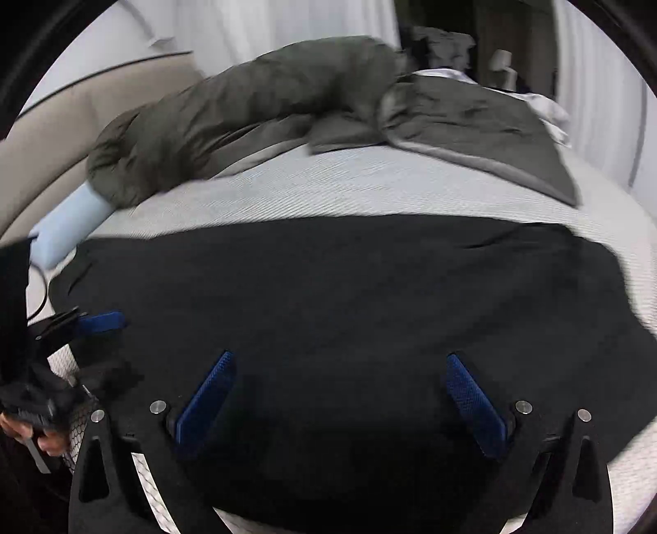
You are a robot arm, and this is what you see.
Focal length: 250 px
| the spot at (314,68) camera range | 43.9 centimetres |
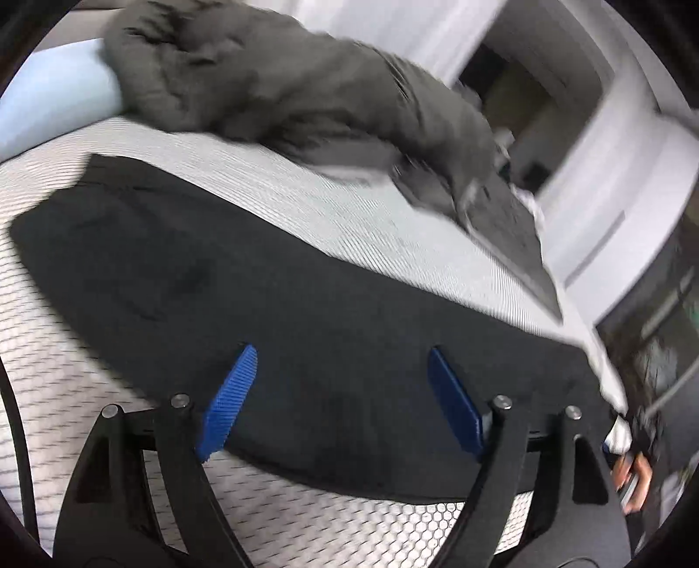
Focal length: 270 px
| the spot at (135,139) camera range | 27.9 centimetres |
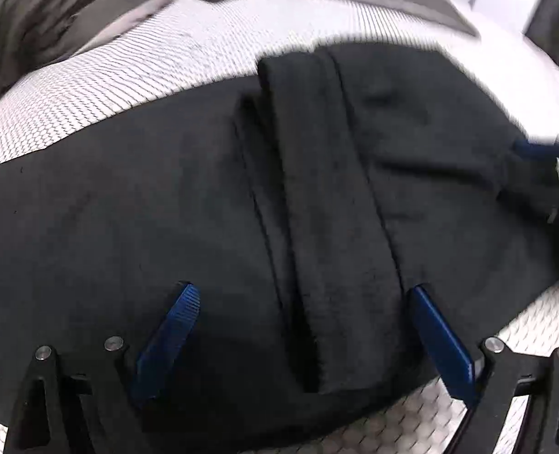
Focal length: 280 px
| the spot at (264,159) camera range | 15.1 centimetres |
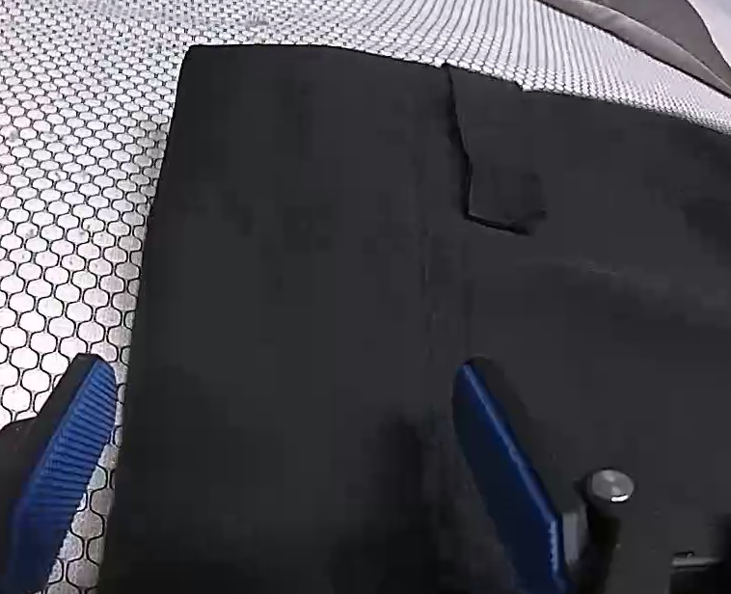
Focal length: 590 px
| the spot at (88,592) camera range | 13.0 centimetres |
